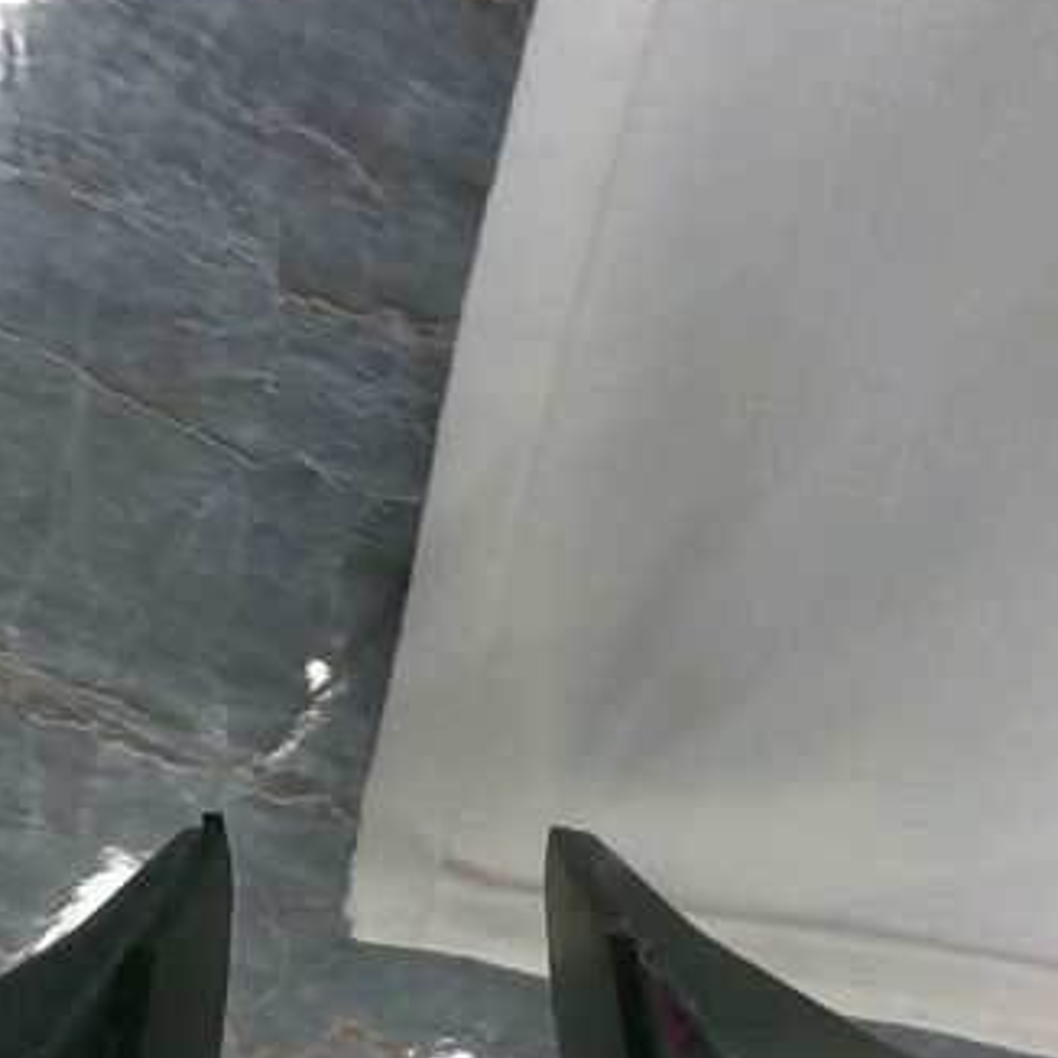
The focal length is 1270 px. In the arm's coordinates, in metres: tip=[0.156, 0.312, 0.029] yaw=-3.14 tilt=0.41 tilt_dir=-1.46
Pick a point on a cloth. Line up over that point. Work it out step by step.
Cloth: pixel (933, 550)
Going straight down, the gripper lands at: (393, 782)
Offset right in the picture ≈ 0.063 m
Offset up in the picture ≈ 0.033 m
Picture right, in the arm's axes = (cos(yaw), sin(yaw)) = (cos(-3.14), sin(-3.14)) = (-1.000, -0.002)
Picture up, in the arm's axes = (-sin(yaw), cos(yaw)) = (0.002, -1.000)
Move = offset right × picture right + offset up × picture up = 0.063 × (-1.000, -0.002) + 0.033 × (0.002, -1.000) = (-0.063, -0.033) m
Goal = tip + move = (0.156, 0.312) + (-0.063, -0.033) = (0.093, 0.279) m
Length of the move = √((-0.063)² + (-0.033)²) = 0.071 m
Lined up already (within 0.02 m)? 0.071 ≥ 0.02, so no
